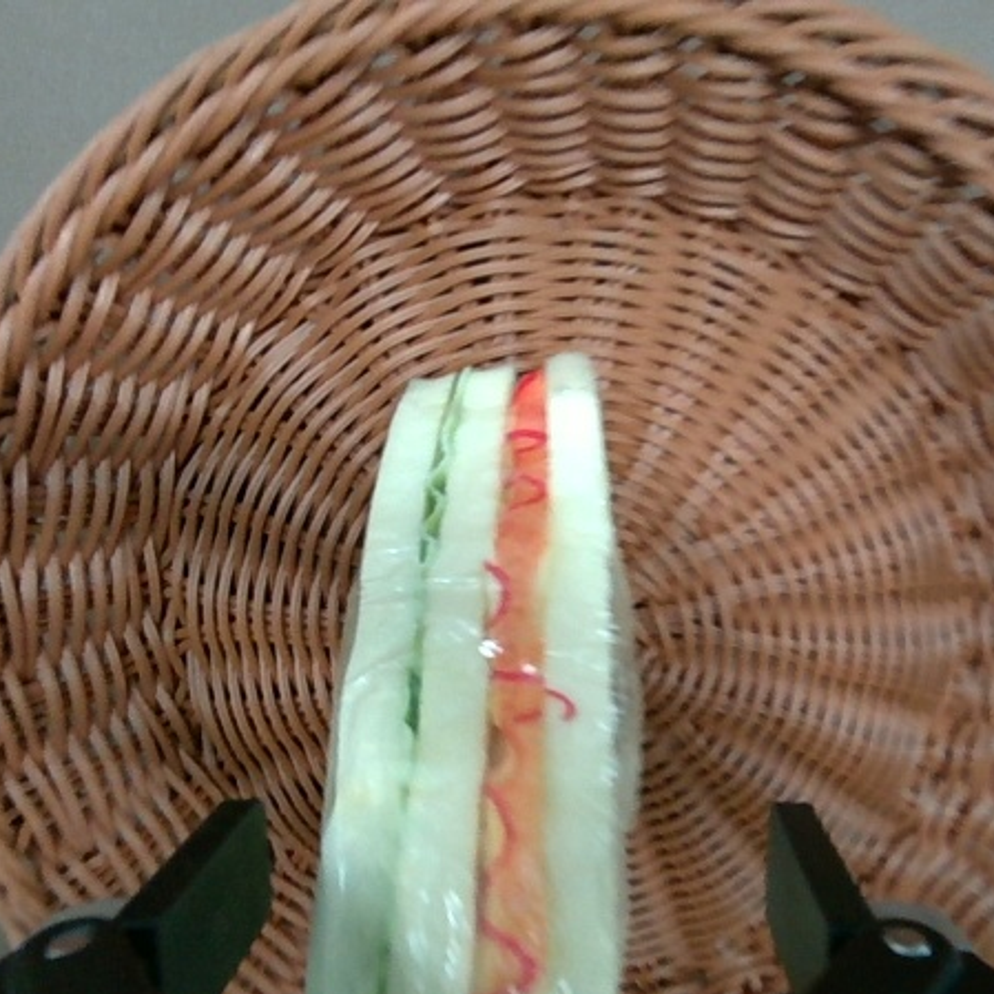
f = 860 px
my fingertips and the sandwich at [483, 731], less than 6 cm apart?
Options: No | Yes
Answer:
Yes
